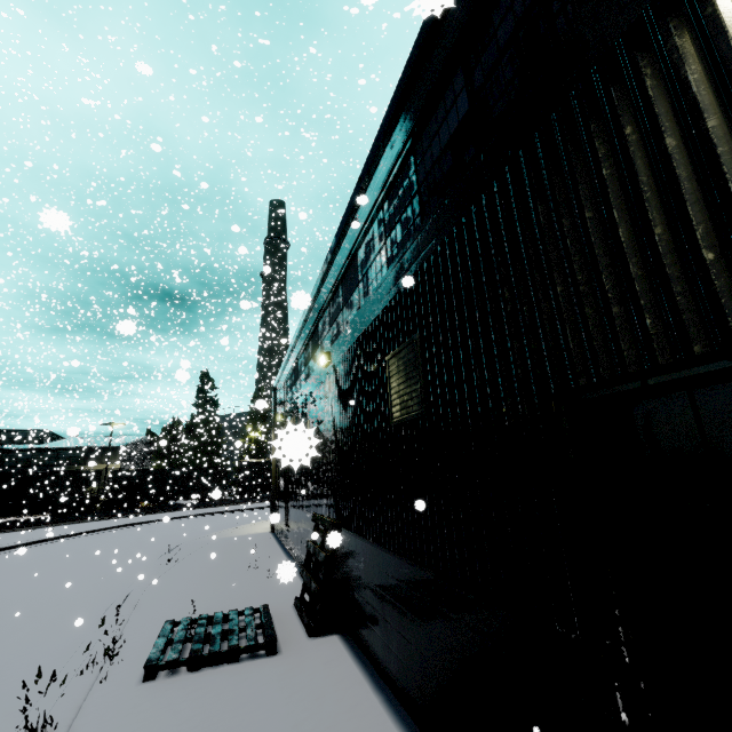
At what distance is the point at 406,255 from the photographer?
16.2 ft

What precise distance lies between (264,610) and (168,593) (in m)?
4.03

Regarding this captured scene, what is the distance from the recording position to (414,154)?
5.16 meters

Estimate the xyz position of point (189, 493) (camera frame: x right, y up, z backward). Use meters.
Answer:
(-20.73, -14.96, -42.94)

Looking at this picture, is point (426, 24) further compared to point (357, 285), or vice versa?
point (357, 285)

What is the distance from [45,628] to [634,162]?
1312cm

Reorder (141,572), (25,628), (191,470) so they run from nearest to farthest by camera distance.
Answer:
1. (25,628)
2. (141,572)
3. (191,470)

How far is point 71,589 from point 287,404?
376 inches

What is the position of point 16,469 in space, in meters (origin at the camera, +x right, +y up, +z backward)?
(-40.96, -12.13, -42.91)

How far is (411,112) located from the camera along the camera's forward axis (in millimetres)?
4977

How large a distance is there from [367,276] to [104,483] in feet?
157

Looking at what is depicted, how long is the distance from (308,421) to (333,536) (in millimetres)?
6937

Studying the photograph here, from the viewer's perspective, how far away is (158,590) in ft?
32.7

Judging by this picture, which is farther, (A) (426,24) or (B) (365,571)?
(B) (365,571)

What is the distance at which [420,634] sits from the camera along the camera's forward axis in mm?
4148

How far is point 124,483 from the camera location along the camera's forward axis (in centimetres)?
3566

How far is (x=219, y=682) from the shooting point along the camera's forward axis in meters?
5.27

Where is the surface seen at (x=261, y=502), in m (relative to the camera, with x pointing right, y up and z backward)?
(-12.24, -15.99, -42.81)

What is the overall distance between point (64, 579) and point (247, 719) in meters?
12.9

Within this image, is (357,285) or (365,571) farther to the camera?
(357,285)

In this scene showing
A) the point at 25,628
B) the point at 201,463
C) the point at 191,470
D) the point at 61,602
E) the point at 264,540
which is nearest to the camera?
the point at 25,628

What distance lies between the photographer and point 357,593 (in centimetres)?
625

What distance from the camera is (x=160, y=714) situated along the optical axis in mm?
4617
